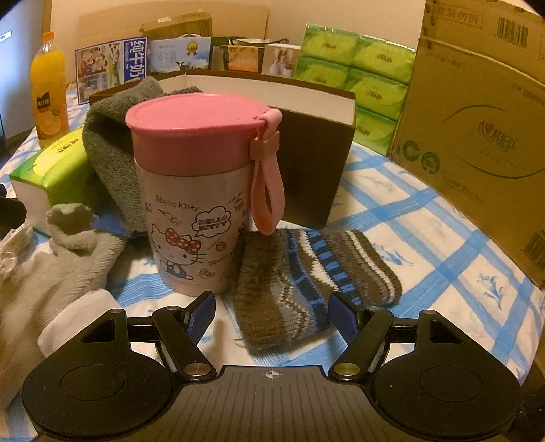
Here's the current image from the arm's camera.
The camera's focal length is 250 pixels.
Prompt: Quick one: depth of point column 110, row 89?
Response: about 27.2 centimetres

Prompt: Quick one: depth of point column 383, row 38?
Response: about 79.1 centimetres

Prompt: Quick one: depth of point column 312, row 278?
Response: about 19.4 centimetres

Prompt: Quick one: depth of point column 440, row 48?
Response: about 27.0 centimetres

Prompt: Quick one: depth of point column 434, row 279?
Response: about 23.4 centimetres

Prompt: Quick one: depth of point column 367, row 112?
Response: about 45.8 centimetres

